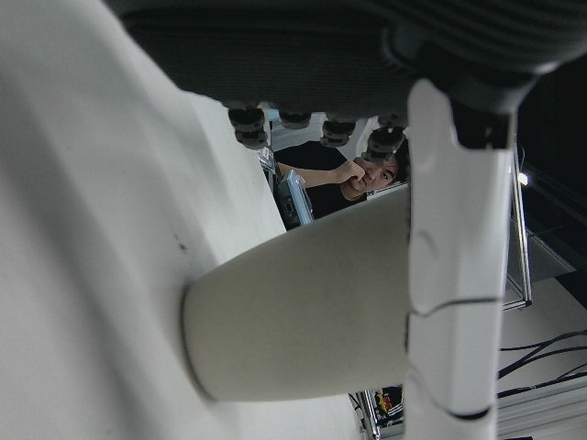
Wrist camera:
<question>From the camera, how far is the spot at (353, 20), in m?</question>
<answer>0.074</answer>
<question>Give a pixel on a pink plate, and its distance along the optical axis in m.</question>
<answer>No pink plate visible.</answer>
<question>At which pixel can you see the cup, and how far away, in m?</question>
<answer>(313, 311), 0.143 m</answer>
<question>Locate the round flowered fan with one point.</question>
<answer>Not found.</answer>
<question>Looking at this photo, would you say the spot at (16, 357) is nearer to the camera than the spot at (345, 233)? Yes or no?</question>
<answer>Yes.</answer>
